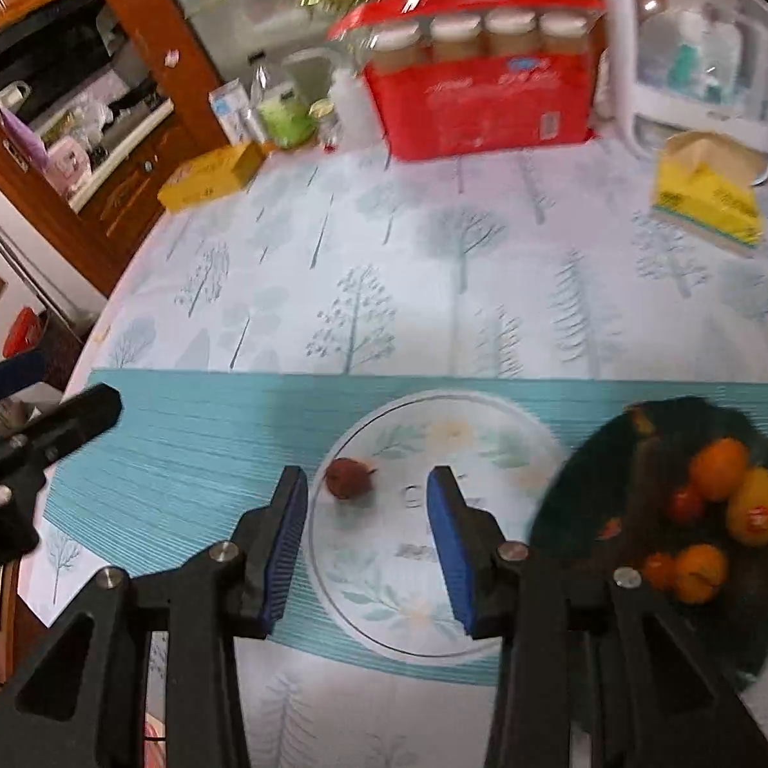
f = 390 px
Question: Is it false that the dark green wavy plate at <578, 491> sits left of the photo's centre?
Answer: yes

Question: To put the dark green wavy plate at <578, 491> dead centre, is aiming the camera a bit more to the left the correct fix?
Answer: no

